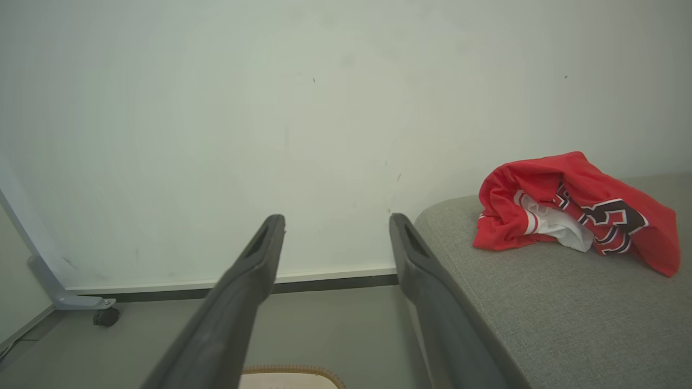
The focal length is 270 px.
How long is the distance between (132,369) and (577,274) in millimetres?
915

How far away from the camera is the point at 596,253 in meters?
0.31

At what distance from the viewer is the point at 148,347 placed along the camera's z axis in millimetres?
677

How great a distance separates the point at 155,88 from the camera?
57.6cm

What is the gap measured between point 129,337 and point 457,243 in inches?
34.97

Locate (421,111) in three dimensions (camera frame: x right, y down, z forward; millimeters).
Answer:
(164, -230, 583)

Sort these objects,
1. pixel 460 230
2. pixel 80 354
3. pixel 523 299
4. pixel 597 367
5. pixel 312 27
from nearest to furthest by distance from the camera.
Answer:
pixel 597 367 < pixel 523 299 < pixel 460 230 < pixel 312 27 < pixel 80 354

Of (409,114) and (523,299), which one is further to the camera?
(409,114)

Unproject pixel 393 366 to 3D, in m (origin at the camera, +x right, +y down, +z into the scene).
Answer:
(0.100, 0.332, 0.572)

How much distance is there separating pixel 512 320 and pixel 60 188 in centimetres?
106.2

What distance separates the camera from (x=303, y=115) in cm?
59.5

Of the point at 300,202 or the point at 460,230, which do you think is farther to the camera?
the point at 300,202

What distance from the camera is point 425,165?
633 mm

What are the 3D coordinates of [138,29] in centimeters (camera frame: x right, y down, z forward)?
(-44.3, -39.3, 52.8)

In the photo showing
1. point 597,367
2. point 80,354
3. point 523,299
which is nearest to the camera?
point 597,367

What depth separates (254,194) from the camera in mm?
676

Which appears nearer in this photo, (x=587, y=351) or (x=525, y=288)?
(x=587, y=351)

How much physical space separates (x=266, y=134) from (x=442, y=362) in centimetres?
63.2

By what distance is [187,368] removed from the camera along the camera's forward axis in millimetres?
57

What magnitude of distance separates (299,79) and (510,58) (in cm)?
44.2

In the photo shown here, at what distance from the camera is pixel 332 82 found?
56.5 cm

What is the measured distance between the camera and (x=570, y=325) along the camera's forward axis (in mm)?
243

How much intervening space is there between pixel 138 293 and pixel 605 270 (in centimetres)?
110.4
